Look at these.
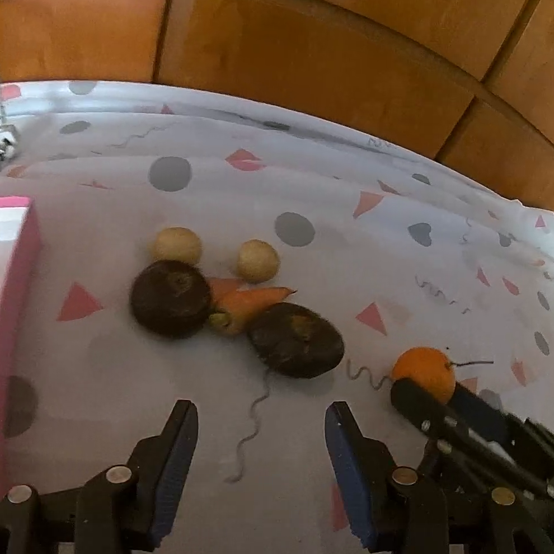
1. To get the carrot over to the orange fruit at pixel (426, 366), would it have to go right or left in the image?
right
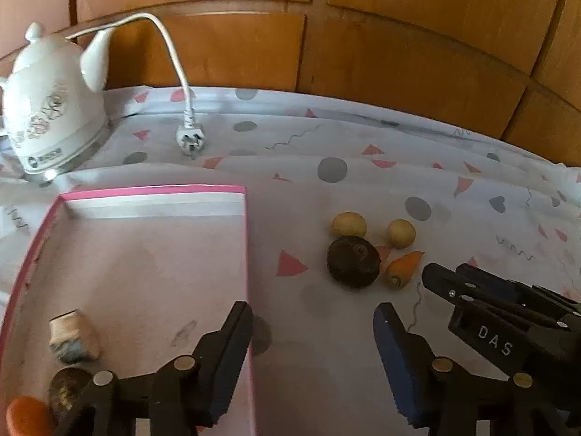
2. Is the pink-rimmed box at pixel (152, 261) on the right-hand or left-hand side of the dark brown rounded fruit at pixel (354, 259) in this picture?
left
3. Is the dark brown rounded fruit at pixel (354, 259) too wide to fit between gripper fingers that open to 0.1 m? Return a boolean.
false
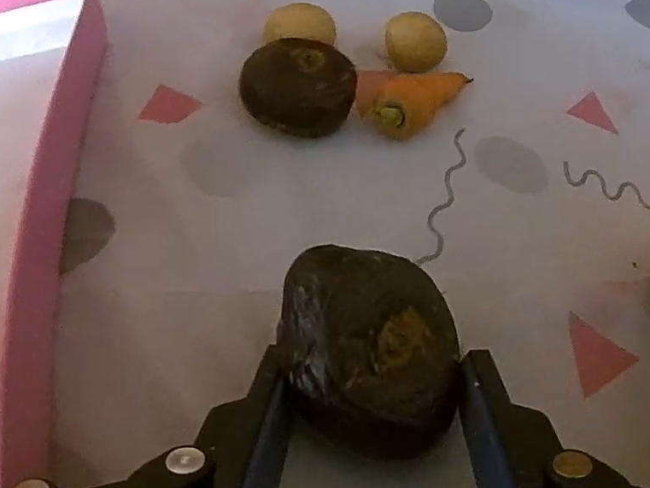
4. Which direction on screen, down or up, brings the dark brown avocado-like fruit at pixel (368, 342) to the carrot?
up
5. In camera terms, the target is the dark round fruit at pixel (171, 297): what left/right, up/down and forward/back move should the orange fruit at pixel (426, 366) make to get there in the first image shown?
0.137 m to the left; 0.037 m up; 0.018 m back
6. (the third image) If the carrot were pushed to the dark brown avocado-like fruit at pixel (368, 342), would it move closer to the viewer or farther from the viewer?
closer
